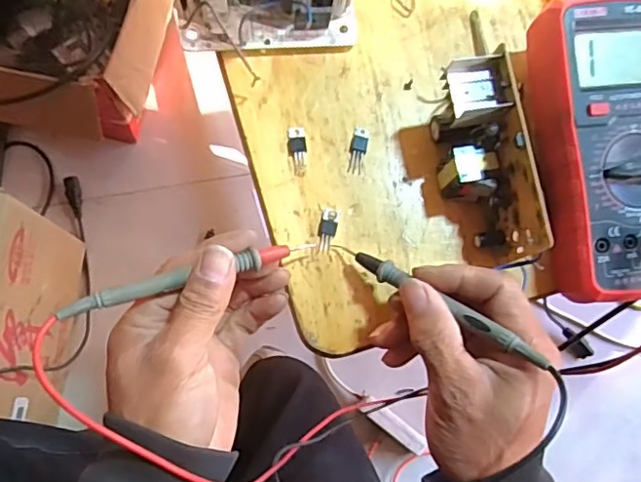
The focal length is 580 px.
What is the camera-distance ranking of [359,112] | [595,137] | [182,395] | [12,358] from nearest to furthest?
1. [182,395]
2. [595,137]
3. [359,112]
4. [12,358]

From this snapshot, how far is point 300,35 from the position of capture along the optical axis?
386 millimetres

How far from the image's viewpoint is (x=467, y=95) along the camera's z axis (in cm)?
34.0

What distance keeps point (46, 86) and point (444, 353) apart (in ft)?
2.109

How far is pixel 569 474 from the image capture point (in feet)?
2.894

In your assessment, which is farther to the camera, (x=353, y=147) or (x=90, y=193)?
(x=90, y=193)

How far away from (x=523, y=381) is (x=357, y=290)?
0.117 meters

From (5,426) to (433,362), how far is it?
0.465 meters

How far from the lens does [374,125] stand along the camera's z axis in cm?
38.3

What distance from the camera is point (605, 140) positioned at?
34.5 centimetres

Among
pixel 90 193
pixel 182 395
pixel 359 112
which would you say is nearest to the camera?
pixel 182 395

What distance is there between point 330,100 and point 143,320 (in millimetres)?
180

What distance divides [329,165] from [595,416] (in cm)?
77.8

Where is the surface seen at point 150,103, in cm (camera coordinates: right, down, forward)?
(-25.9, -20.5, 94.2)

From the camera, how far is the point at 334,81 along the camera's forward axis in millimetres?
388

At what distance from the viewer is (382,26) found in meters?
0.399

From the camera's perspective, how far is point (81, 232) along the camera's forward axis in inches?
35.56

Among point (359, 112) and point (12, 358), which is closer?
point (359, 112)

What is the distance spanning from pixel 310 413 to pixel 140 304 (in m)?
0.370

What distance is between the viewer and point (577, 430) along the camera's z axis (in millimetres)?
906

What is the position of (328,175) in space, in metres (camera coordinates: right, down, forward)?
(0.006, -0.040, 0.375)

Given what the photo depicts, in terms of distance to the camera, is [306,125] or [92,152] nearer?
[306,125]

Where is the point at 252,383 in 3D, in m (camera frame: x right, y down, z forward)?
(-0.080, 0.173, 0.684)
